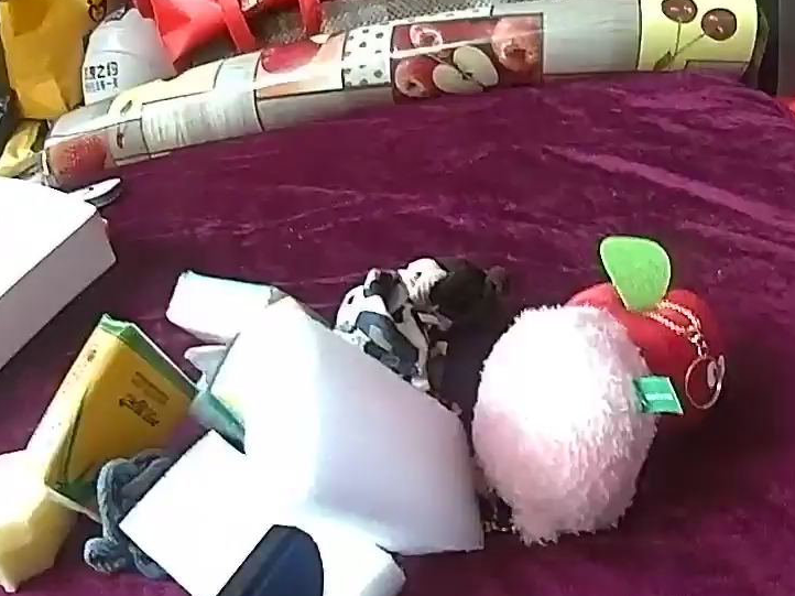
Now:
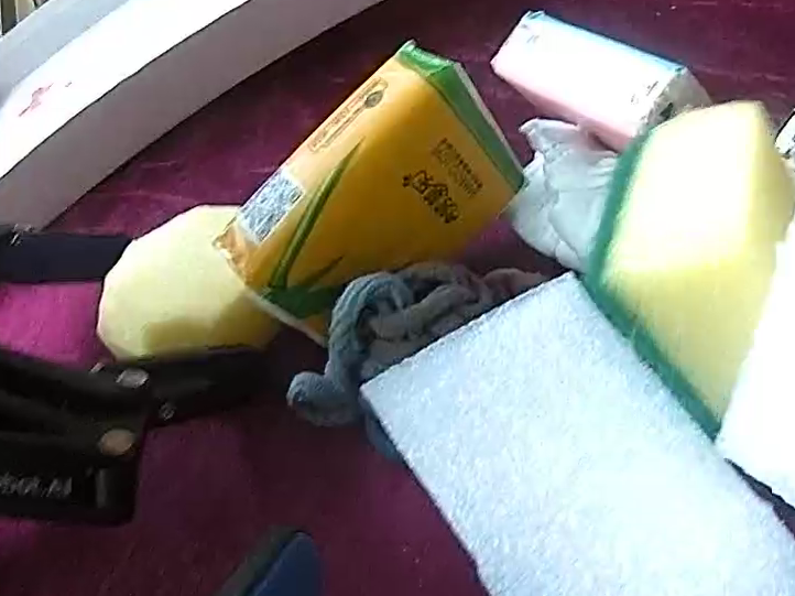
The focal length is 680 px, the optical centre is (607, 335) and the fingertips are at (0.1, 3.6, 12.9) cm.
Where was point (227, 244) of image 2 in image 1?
[27, 464]
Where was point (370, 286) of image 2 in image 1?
[113, 468]
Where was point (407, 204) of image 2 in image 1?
[126, 417]
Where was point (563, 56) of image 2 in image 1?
[209, 301]
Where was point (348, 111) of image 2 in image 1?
[77, 370]
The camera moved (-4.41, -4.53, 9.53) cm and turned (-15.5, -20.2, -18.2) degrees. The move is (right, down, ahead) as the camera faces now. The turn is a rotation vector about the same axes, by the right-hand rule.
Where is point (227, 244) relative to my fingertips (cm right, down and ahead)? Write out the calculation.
In image 1: (27, 464)
Lens distortion: too large to triangulate
Depth by eye ≈ 15.1 cm
Right of the camera ≈ -9.6 cm
Down from the camera ≈ -2.3 cm
From the fingertips = (right, down, depth) − fingertips = (-9.6, -2.3, 15.1) − (0.1, 3.6, 12.9) = (-9.7, -5.9, 2.2) cm
Between the fingers? no
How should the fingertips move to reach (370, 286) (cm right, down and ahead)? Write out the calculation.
In image 1: (113, 468)
Lens distortion: significant, but it mostly cancels in the depth
Without the rotation = (113, 468) rotated by (15.5, 20.2, 18.2) degrees = (423, 175)
Shift in y = 175 − 286 = -111 px
Pixels from centre = 175 − 335 = -160 px
Depth = (focal length × move down − pixels from centre × move ahead) ÷ shift = (680 × (-4.53) − (-160) × 9.53) ÷ (-111) = (-3080.4 − (-1524.8)) ÷ (-111) = -1555.6 ÷ (-111) = 14.0 cm
Right of the camera ≈ -5.1 cm
Down from the camera ≈ -1.1 cm
From the fingertips = (right, down, depth) − fingertips = (-5.1, -1.1, 14.0) − (0.1, 3.6, 12.9) = (-5.2, -4.7, 1.1) cm
Between the fingers? no
